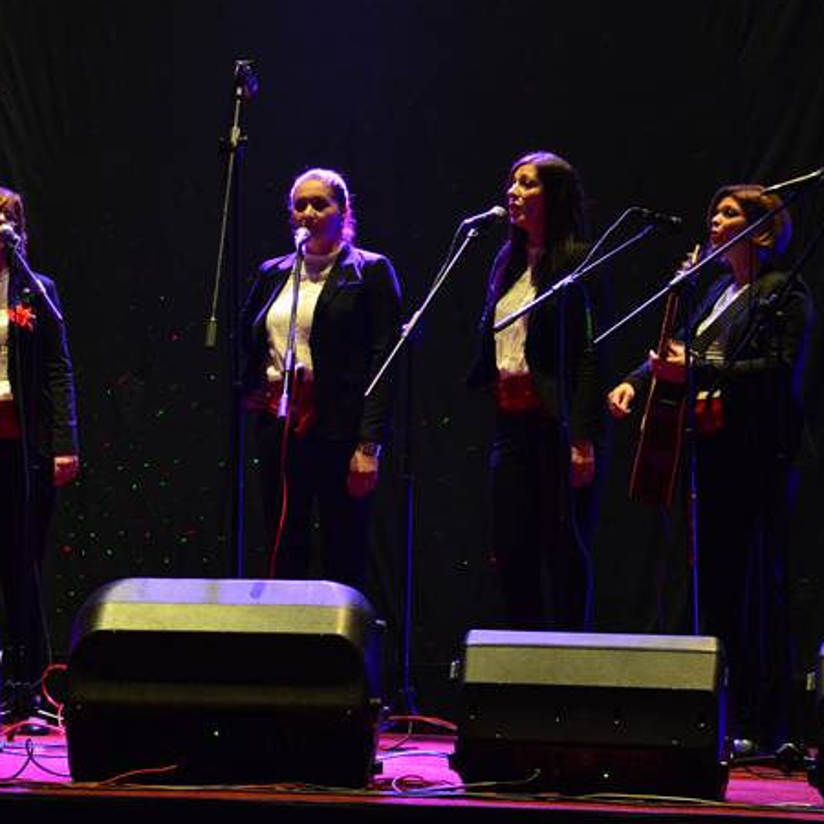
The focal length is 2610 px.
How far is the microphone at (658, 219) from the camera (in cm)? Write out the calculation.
Edge pixels: (638, 213), (683, 223)
Physical size parallel to the image plane ≈ 12.7 cm
Size in the image = sqrt((683 - 638)^2 + (223 - 213)^2) = 46 px
Depth = focal length * physical size / size in the image = 2610 * 12.7 / 46 = 720.6 cm
